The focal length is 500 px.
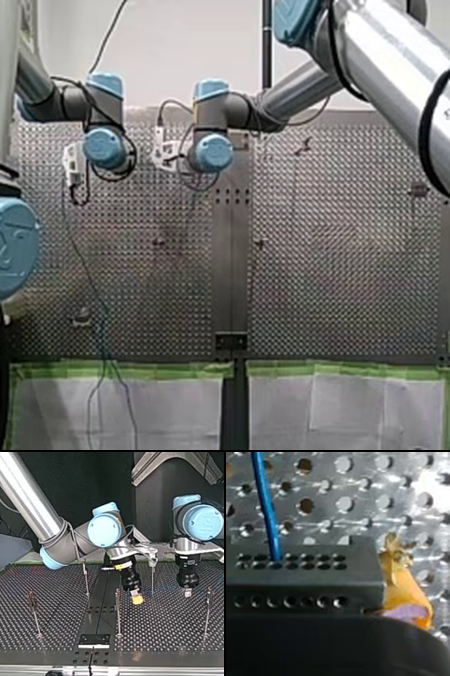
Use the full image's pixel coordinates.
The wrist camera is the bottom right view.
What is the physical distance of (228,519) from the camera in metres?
0.254

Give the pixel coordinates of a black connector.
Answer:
(288, 575)

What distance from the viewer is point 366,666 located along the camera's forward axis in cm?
8.0

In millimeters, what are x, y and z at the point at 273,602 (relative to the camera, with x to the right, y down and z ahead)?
(-15, 9, 112)

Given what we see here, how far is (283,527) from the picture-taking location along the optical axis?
26.2 cm

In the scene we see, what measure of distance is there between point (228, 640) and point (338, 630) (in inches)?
0.74

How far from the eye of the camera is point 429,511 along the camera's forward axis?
10.69 inches

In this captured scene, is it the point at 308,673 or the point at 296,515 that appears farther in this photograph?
the point at 296,515

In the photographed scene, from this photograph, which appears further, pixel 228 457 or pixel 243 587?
pixel 228 457

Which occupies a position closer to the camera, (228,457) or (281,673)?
(281,673)

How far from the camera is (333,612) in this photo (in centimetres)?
11.4

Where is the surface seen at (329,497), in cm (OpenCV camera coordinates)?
(-0.4, -3.5, 26.3)

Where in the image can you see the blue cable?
(259, 456)

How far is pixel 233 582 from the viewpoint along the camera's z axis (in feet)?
0.357

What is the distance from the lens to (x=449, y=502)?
272 millimetres

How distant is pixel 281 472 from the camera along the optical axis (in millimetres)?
255

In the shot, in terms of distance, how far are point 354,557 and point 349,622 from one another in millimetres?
32
